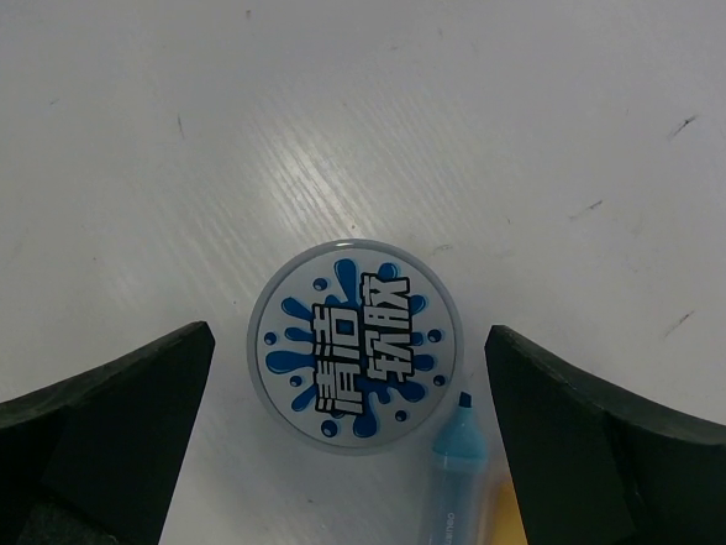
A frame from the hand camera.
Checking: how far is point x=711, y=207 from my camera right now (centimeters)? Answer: 21.1 centimeters.
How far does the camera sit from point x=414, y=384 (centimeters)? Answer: 14.0 centimeters.
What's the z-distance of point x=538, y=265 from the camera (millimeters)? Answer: 209 millimeters.
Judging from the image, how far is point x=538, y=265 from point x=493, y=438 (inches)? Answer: 3.0 inches.
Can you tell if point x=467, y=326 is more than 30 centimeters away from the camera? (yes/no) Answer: No.
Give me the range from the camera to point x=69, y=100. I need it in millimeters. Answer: 206 millimeters.
